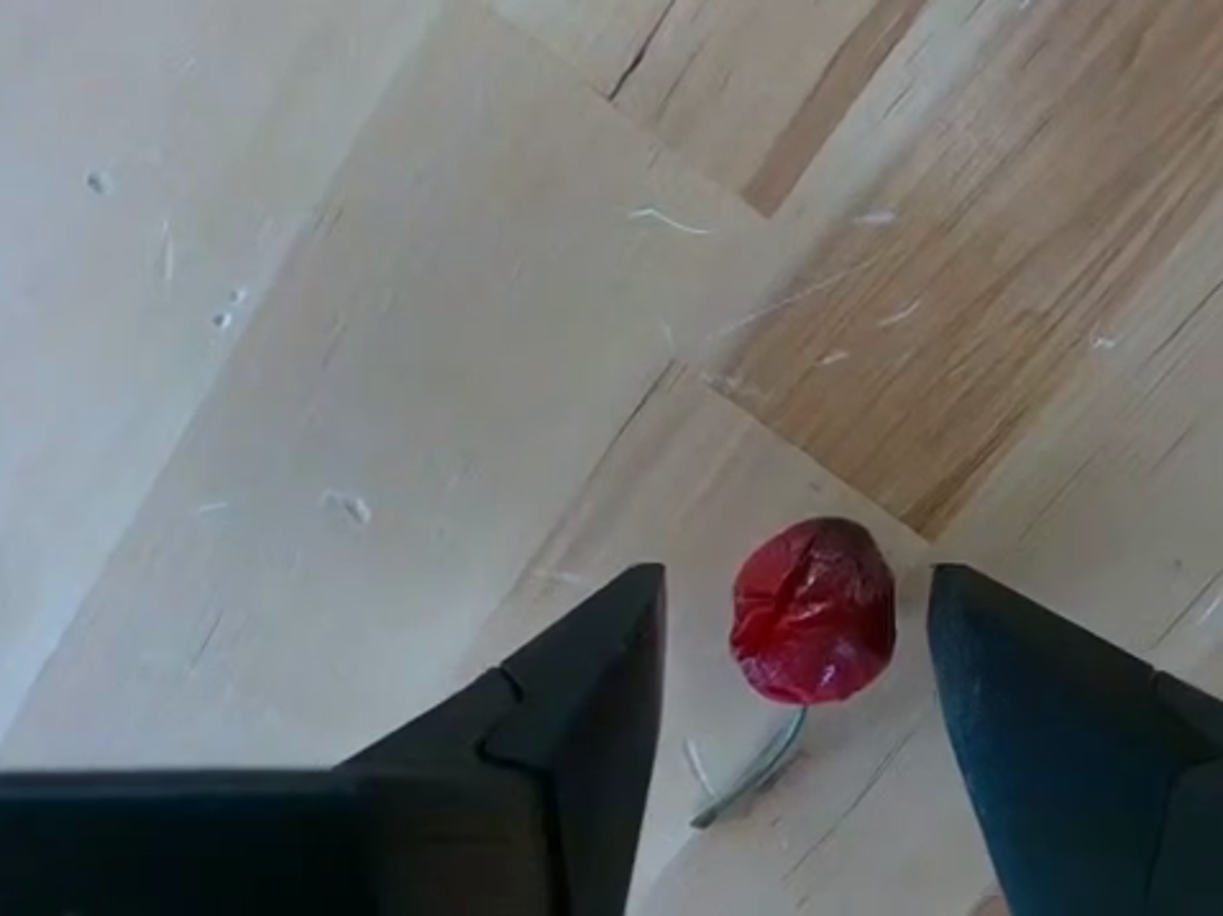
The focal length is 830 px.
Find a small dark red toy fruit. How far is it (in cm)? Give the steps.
Pixel: (814, 592)
Edges: (812, 520), (812, 702)
Size in pixels = 702 − 520 = 182 px
True size ≈ 2.4 cm
Distance from the camera = focal length × true size / size in pixels = 830 × 2.4 / 182 = 10.9 cm
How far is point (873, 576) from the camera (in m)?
0.110
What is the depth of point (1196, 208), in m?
0.106
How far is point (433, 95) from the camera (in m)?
0.101
